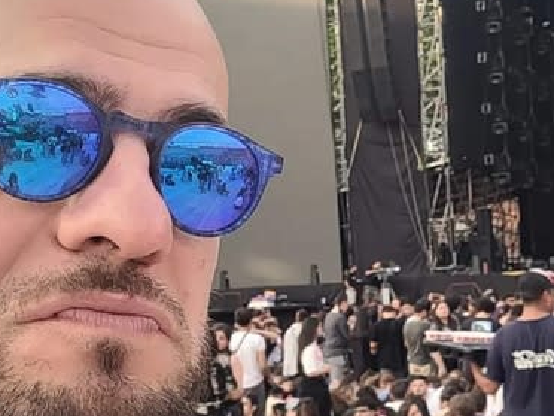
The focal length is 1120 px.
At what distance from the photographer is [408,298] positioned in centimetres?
1612

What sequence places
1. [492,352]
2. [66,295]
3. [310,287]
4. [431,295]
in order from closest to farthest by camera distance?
[66,295] → [492,352] → [431,295] → [310,287]

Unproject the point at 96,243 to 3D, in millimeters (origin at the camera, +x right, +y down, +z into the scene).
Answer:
(-153, 30, 961)

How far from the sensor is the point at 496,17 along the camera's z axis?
1940 cm

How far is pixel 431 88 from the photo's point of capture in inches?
699

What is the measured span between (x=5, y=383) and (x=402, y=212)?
17.4 metres

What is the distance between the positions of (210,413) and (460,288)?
8427 millimetres

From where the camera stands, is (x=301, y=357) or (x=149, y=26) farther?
(x=301, y=357)

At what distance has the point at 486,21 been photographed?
19383 millimetres

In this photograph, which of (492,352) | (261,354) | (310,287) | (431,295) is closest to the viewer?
(492,352)

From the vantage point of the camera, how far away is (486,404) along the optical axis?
8214mm

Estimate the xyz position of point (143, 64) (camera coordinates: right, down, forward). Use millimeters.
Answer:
(-124, -134, 1059)

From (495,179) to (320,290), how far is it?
17.1ft

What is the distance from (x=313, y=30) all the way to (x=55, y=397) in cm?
1882

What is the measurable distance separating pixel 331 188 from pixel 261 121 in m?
1.85

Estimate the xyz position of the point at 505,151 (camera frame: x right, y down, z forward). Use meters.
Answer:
(4.14, -1.03, 20.00)

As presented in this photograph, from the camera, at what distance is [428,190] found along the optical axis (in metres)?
18.1

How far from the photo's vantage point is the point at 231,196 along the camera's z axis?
1.14 metres

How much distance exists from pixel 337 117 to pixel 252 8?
256 centimetres

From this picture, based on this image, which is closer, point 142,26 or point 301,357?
point 142,26

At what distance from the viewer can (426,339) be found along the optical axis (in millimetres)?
10548

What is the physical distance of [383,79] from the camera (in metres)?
17.9

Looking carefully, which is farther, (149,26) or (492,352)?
(492,352)
